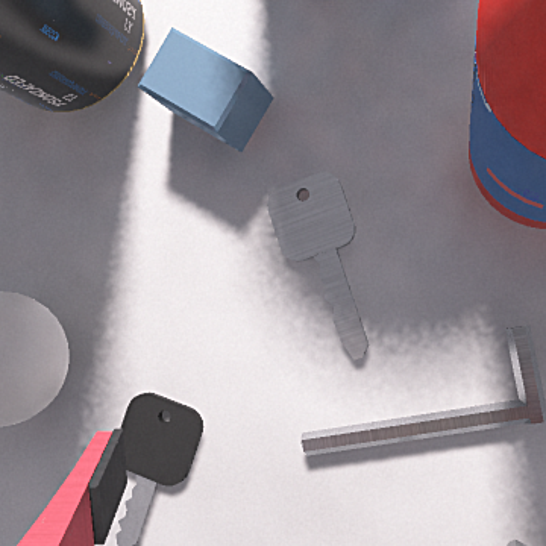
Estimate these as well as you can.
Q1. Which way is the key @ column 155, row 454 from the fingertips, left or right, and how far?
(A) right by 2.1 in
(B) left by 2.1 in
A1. (B) left by 2.1 in

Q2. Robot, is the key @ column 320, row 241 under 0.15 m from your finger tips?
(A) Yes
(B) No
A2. (A) Yes

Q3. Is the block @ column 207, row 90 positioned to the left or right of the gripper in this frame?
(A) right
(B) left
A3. (B) left

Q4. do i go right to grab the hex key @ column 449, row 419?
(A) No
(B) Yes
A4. (B) Yes

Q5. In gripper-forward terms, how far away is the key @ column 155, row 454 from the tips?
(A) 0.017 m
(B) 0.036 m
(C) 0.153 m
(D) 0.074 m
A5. (D) 0.074 m

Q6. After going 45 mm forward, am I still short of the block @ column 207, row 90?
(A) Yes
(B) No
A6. (A) Yes

